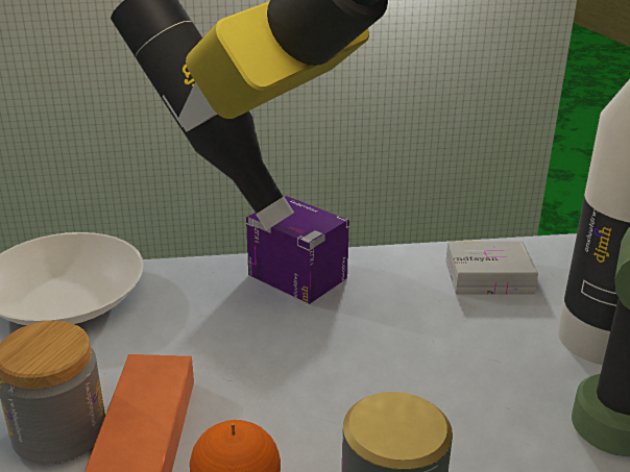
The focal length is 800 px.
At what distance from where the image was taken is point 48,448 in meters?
0.640

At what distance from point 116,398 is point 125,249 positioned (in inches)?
10.06

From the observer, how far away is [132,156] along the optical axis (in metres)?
1.250

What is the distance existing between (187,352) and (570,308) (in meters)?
0.375

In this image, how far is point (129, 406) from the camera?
668 millimetres

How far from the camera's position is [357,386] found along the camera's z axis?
2.448 ft

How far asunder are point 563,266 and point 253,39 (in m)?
0.516

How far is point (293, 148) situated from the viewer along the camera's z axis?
50.36 inches

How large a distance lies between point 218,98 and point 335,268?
1.098 ft

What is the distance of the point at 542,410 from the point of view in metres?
0.721

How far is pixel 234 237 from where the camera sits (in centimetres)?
134.5

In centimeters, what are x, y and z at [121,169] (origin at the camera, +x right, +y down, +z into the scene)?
(-30.6, -10.6, 125.8)

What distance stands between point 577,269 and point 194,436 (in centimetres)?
38.5

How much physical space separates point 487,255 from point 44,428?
0.504 meters

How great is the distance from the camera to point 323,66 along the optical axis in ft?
2.082

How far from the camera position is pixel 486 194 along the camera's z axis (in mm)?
1368

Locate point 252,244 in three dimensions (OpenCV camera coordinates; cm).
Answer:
(-6.8, 0.9, 88.2)

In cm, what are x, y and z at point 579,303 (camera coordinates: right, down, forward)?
(25.0, 6.4, 76.8)
